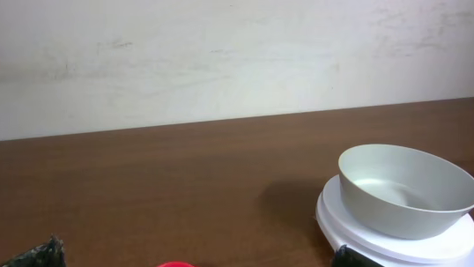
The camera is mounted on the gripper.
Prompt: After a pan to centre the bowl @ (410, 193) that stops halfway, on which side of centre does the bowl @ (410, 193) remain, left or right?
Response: Right.

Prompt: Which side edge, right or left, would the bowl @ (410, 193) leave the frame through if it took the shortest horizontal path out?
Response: Right.

